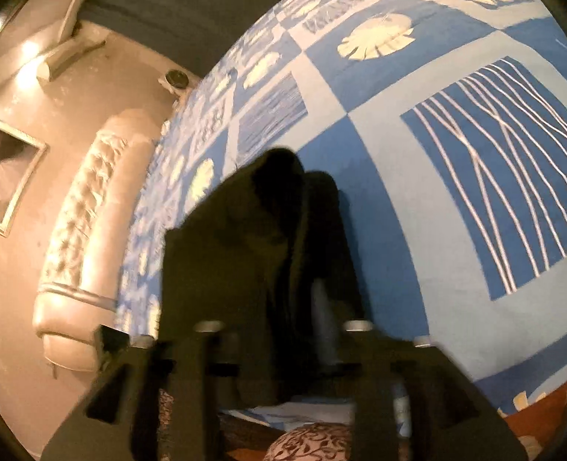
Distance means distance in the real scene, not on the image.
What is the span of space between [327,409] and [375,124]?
25.9cm

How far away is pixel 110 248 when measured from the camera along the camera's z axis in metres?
1.101

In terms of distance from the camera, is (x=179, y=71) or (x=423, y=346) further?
(x=179, y=71)

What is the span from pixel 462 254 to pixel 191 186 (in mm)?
548

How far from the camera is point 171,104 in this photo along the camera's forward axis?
7.149 ft

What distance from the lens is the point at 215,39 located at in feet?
6.525

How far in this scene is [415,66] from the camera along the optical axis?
6.44 inches

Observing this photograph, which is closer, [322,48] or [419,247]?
[419,247]

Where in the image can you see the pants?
(269, 216)

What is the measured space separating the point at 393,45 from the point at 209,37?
296.2cm

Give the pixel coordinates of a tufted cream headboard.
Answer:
[80, 227]

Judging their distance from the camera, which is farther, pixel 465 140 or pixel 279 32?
pixel 279 32

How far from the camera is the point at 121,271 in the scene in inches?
43.80

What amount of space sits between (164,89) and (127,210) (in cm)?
193.6

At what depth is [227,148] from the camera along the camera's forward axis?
16.84 inches

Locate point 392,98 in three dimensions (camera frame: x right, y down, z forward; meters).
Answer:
(0.109, -0.130, 0.180)

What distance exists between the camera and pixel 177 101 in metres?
1.937

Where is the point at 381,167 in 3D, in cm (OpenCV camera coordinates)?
(8.3, -5.3, 17.4)

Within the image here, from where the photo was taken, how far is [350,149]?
0.675 ft
